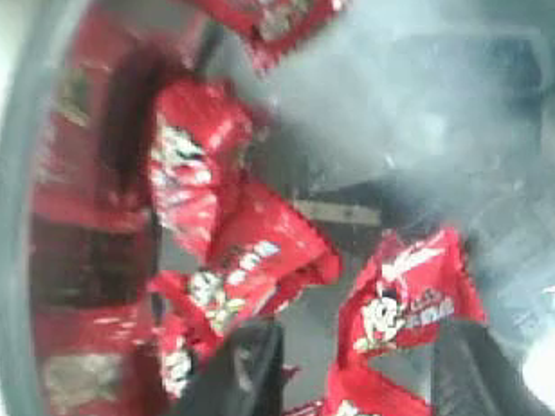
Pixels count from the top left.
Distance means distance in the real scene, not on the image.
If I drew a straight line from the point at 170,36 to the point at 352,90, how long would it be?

4.4 centimeters

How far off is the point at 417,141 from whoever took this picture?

Around 20.7 centimeters.

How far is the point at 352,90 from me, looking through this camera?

20.8 centimeters, roughly.

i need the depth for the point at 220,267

Estimated at 20.7 centimeters.

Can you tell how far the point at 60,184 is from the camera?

Maybe 20.5 centimeters.

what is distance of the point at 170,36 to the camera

Roughly 20.2 centimeters from the viewpoint.

